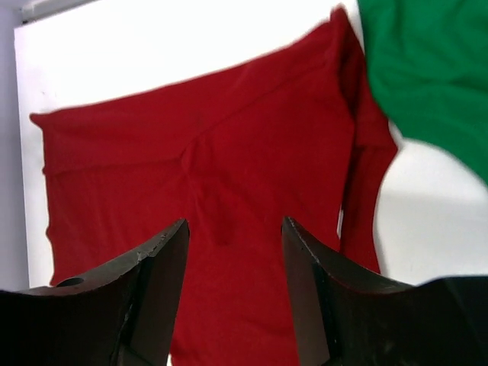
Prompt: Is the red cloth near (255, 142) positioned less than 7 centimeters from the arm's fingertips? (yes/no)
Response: no

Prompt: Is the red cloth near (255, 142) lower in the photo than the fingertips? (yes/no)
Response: no

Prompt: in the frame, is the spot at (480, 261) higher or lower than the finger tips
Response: lower

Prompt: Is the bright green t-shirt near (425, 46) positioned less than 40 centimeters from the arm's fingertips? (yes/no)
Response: yes

